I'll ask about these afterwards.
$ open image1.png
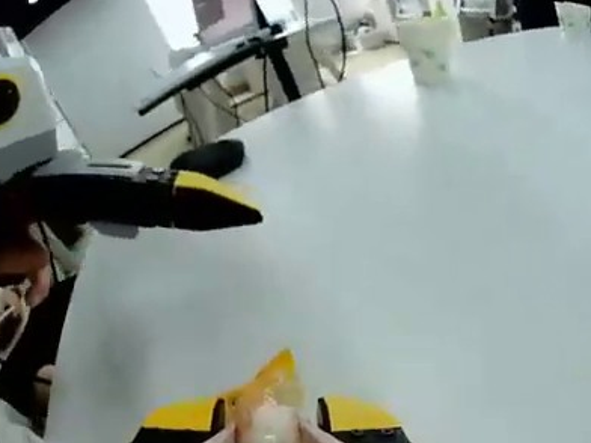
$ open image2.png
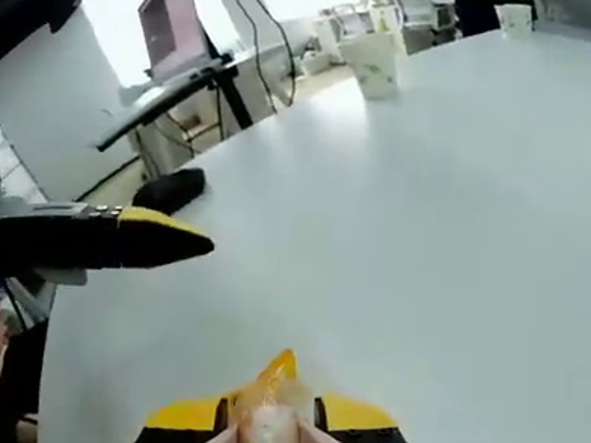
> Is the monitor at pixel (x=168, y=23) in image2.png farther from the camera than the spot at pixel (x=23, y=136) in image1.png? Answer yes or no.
Yes.
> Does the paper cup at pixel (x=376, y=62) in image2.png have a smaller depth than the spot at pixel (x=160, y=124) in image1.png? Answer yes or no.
Yes.
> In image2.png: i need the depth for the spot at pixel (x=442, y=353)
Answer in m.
About 0.123 m.
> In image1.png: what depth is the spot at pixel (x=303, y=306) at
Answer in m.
About 0.169 m.
